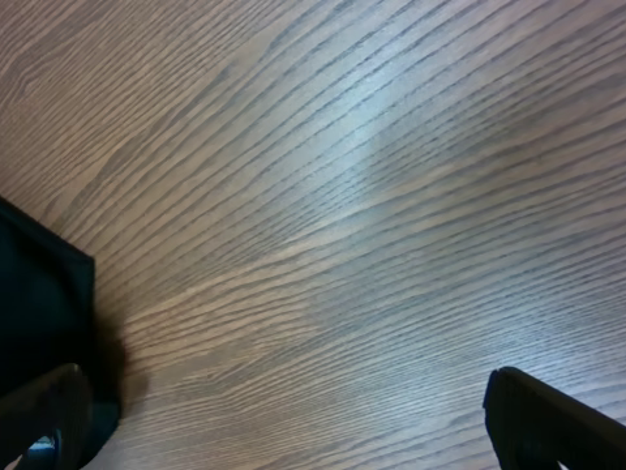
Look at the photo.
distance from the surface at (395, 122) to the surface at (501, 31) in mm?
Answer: Straight-line distance, the surface at (395, 122) to the surface at (501, 31): 70 millimeters.
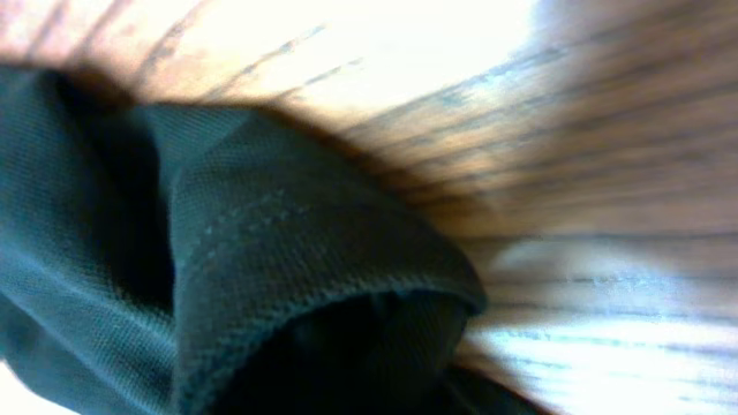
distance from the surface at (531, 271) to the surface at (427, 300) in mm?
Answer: Straight-line distance, the surface at (531, 271) to the surface at (427, 300): 22 millimeters.
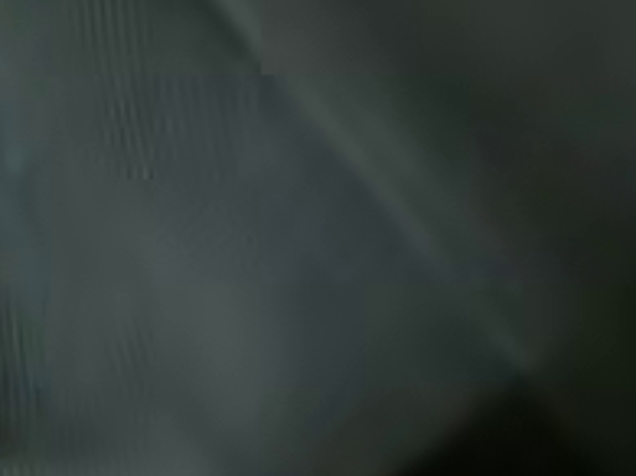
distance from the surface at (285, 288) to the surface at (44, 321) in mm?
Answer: Straight-line distance, the surface at (285, 288) to the surface at (44, 321): 32 millimeters.
